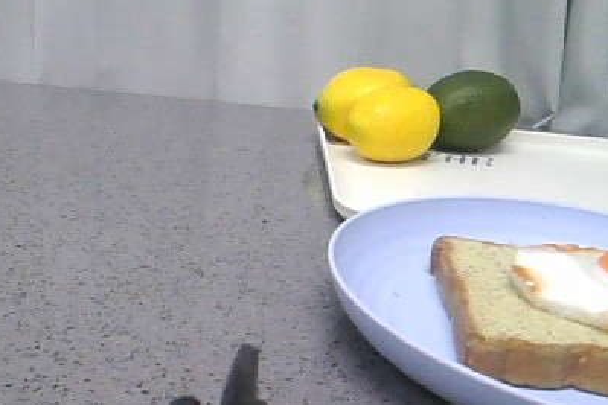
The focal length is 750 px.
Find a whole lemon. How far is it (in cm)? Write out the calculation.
Position in the image: (393, 122)
Endpoints: (348, 124), (439, 124)
Size in the image = 439 − 348 = 91 px
Actual size ≈ 6.9 cm
Distance = focal length × actual size ÷ size in the image = 750 × 6.9 ÷ 91 = 56.9 cm
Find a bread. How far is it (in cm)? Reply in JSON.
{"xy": [511, 340], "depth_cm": 28.4}
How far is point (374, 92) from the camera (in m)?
0.582
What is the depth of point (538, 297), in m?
0.307
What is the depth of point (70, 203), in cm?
45.5
